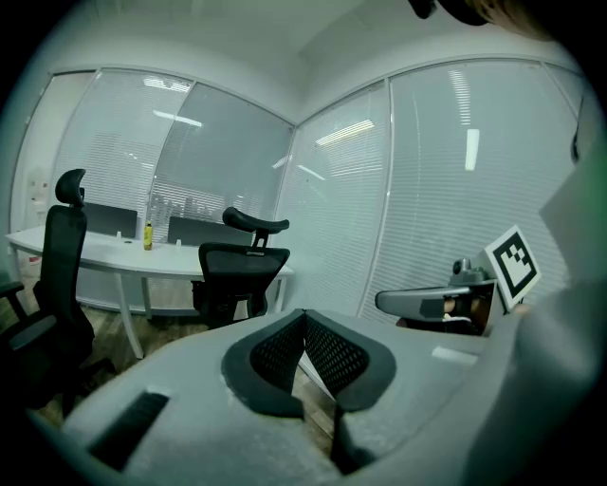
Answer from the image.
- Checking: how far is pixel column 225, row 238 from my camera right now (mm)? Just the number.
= 1348
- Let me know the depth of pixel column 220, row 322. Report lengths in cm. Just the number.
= 83.3
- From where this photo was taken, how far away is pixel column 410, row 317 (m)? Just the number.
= 0.118
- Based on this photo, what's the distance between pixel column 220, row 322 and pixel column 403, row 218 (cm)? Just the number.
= 129.3
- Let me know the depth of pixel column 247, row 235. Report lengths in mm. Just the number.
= 1489
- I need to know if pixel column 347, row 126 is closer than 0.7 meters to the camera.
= no
